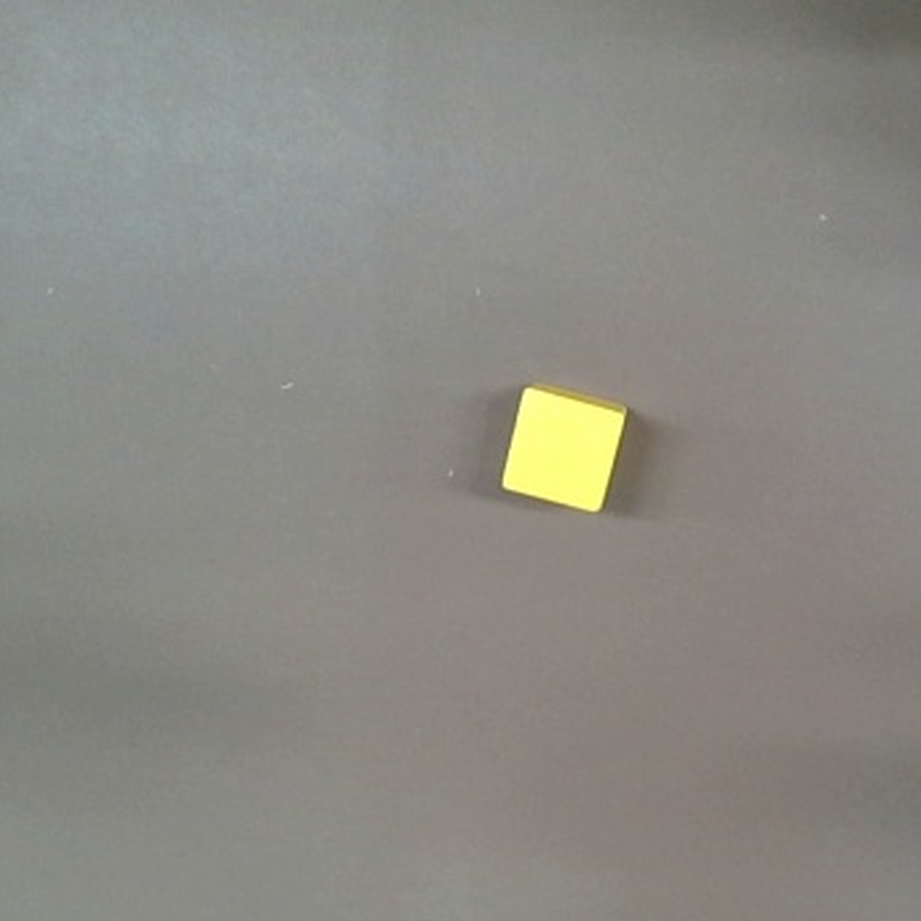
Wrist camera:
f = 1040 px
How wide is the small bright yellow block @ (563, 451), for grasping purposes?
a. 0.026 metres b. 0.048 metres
b
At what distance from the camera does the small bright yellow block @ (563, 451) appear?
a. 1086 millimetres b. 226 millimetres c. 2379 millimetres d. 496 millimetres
d
